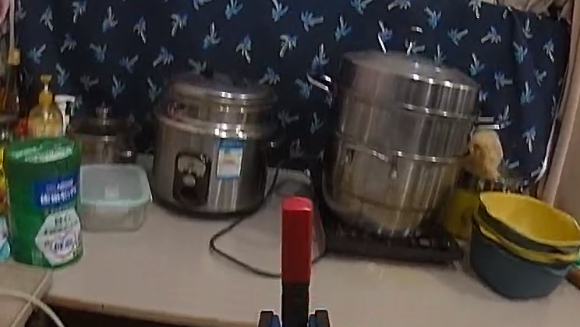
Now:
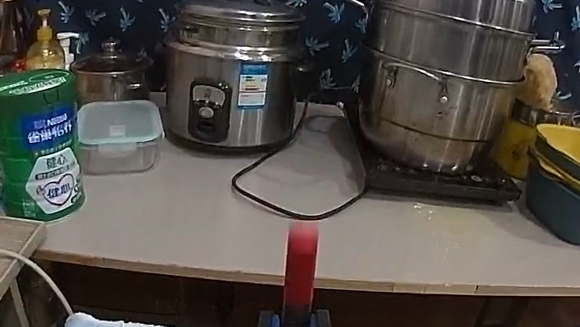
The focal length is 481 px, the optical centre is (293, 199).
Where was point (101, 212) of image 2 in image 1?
[97, 264]
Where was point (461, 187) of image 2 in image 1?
[410, 250]
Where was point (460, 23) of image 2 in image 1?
[410, 110]
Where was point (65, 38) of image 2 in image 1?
[62, 101]
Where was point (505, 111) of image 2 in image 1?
[451, 184]
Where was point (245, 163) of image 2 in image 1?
[221, 226]
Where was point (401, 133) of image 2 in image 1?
[357, 203]
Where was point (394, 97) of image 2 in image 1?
[352, 173]
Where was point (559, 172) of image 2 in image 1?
[497, 236]
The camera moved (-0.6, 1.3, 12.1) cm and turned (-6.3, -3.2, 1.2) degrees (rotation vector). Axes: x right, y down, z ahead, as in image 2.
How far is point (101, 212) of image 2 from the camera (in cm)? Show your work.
Match in image 1: (97, 264)
Lens distortion: too large to triangulate
Depth by eye: about 63.6 cm
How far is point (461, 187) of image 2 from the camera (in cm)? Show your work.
Match in image 1: (410, 250)
Lens distortion: too large to triangulate
Depth by eye: about 76.5 cm
